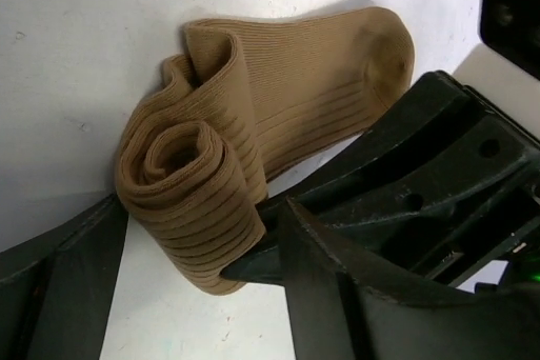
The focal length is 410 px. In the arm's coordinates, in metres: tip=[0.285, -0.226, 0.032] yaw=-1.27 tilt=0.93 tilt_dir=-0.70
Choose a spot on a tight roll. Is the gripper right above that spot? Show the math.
Tight roll: at (192, 185)
Going straight down, the gripper lands at: (156, 182)
Offset right in the picture: about -0.006 m (measured in the arm's xy plane; from this camera angle, the point appears right of the landing spot)
Offset up in the picture: about 0.011 m
Picture right, in the arm's axes = (cos(yaw), sin(yaw)) = (cos(-1.27), sin(-1.27)) = (0.296, -0.955)
Picture up, in the arm's axes = (-sin(yaw), cos(yaw)) = (0.955, 0.296)
Move = offset right * picture right + offset up * picture up = -0.006 * (0.296, -0.955) + 0.011 * (0.955, 0.296) = (0.009, 0.009) m
Target = tip + move = (0.285, -0.226) + (0.009, 0.009) = (0.294, -0.217) m
Length of the move = sqrt(0.009^2 + 0.009^2) = 0.013 m
Lined up (within 0.02 m)? 0.013 < 0.02, so yes
